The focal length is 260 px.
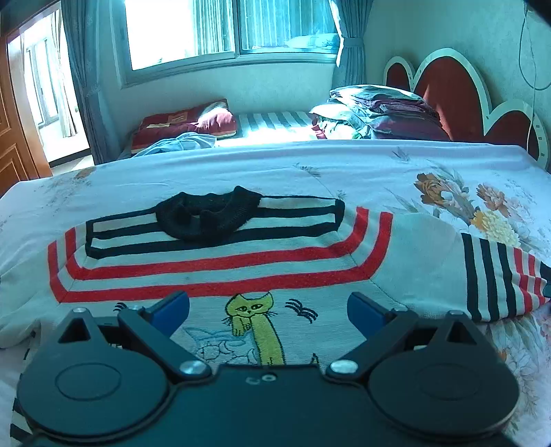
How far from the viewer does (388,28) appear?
1330 millimetres

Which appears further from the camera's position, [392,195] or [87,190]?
[87,190]

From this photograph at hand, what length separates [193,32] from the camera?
4.608 feet

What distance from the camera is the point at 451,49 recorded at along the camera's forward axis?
0.872 meters

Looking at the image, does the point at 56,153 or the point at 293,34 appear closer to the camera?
the point at 293,34

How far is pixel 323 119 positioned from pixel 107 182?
4.048 ft

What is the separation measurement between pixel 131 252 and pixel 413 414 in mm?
349

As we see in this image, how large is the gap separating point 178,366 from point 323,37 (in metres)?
2.228

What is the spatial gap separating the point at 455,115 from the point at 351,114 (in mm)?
670

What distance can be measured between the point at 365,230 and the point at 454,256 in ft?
0.454

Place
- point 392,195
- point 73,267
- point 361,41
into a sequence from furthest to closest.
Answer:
point 361,41 → point 392,195 → point 73,267

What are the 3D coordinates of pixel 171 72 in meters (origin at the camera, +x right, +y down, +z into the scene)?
(-0.710, -1.166, 1.485)

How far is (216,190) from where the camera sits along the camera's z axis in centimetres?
41.9

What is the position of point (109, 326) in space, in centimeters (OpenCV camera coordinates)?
(-6.1, 3.5, 8.0)

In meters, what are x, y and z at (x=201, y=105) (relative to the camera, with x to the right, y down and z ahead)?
(-0.482, -0.899, 1.603)

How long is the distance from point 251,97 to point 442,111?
1312 mm

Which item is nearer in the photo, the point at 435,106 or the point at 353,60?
the point at 435,106

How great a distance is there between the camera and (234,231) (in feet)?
1.115

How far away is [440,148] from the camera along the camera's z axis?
527 millimetres

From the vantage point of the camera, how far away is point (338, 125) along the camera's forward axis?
3.910 ft

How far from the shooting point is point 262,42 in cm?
151.9

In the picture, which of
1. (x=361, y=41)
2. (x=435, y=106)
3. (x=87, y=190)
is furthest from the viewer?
(x=361, y=41)

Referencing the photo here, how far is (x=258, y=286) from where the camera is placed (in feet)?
0.895
